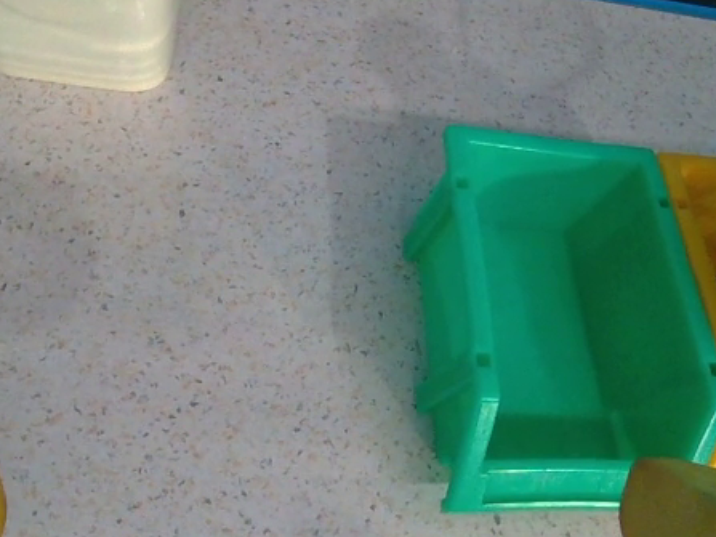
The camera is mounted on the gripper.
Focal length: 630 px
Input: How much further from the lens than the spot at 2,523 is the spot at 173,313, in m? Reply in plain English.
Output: Depth difference is 0.232 m.
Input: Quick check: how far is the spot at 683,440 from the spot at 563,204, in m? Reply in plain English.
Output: Around 0.141 m, point to point.
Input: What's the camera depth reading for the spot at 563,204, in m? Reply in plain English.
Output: About 0.375 m.
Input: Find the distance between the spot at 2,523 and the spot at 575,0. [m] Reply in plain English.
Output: Approximately 0.554 m.
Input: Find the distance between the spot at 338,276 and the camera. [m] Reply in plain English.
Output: It's 0.357 m away.
